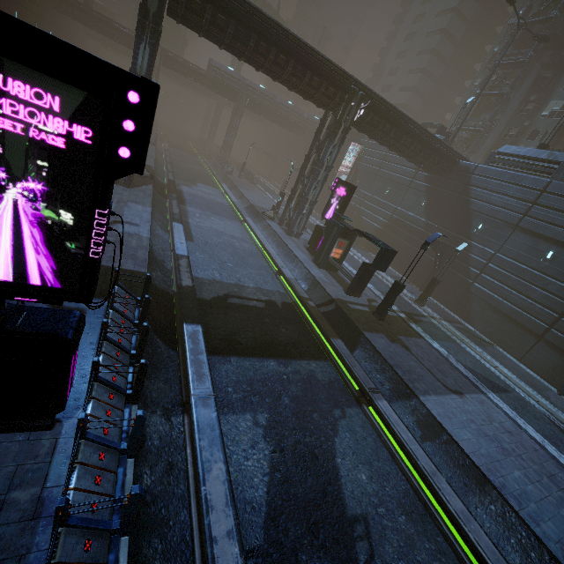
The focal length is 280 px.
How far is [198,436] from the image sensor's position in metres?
6.61

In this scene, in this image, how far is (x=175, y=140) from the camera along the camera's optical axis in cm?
6469

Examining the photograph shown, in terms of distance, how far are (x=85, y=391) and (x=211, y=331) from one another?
5.35 metres

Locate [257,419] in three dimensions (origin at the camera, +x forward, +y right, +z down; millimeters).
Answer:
(8547, -734, 4180)

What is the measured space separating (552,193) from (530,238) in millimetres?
3347

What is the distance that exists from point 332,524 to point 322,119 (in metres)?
25.6

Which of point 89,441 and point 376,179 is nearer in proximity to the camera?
point 89,441

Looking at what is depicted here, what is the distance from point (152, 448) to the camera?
6.26 meters

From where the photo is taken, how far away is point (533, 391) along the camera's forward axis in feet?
54.0

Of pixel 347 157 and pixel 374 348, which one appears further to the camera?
pixel 347 157

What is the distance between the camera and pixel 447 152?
25.6m

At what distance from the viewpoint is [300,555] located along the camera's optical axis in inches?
237

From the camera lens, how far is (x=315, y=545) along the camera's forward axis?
20.6 feet

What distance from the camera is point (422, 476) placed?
8711mm

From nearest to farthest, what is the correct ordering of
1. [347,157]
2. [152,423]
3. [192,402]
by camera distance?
[152,423]
[192,402]
[347,157]

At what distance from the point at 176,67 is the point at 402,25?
154 ft

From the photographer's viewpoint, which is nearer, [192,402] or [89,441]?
[89,441]

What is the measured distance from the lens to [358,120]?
2175 cm

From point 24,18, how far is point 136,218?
36010mm

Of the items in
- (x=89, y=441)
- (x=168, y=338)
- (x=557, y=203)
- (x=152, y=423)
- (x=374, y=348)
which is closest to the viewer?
(x=89, y=441)

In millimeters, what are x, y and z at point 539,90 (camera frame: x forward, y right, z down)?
(34469, 31507, -23428)

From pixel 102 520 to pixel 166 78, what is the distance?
3536 inches

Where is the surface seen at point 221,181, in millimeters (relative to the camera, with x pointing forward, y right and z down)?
(37438, -8014, -13279)
